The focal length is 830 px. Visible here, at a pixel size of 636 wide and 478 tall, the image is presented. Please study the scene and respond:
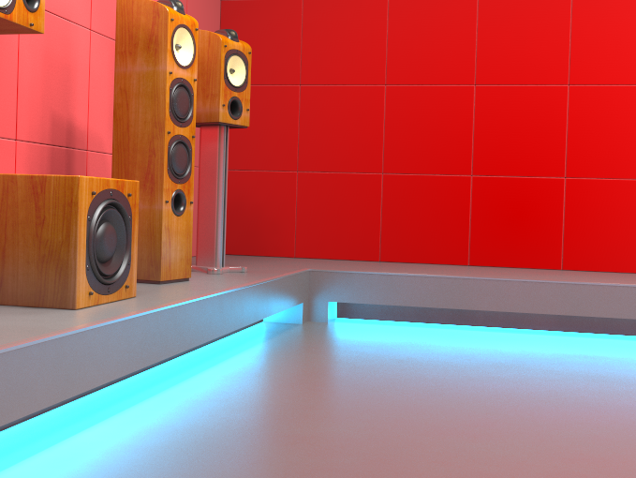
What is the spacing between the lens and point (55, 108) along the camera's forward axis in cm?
322

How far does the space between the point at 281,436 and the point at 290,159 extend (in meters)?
2.98

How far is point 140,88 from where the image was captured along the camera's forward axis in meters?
3.03

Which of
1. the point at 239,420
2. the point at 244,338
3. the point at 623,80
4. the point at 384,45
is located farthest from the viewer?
the point at 384,45

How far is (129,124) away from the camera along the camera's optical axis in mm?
3049

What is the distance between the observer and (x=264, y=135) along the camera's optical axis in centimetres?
485

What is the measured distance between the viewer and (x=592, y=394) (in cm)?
255

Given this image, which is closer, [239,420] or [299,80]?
[239,420]

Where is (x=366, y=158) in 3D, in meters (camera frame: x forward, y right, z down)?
(4.71, 0.28, -0.46)

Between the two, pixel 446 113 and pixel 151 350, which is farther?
pixel 446 113

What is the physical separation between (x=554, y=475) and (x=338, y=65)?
132 inches

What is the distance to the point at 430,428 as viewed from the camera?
209cm

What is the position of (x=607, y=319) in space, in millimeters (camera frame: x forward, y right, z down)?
(3855, 1351, 374)

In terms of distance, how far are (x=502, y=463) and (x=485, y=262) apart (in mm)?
2821

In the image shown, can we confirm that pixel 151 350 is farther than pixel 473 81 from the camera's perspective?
No

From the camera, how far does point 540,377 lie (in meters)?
2.79

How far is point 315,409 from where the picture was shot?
2261 millimetres

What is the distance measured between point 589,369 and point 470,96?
6.71ft

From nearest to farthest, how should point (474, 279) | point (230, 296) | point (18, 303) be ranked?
1. point (18, 303)
2. point (230, 296)
3. point (474, 279)

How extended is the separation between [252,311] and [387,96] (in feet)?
6.46

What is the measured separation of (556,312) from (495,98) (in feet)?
4.50

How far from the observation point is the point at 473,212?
4.57 m

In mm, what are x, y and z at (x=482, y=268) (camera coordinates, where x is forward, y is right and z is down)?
(4418, 880, 157)
